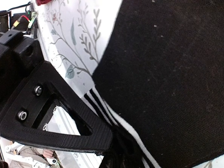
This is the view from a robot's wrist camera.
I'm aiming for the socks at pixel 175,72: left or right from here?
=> right
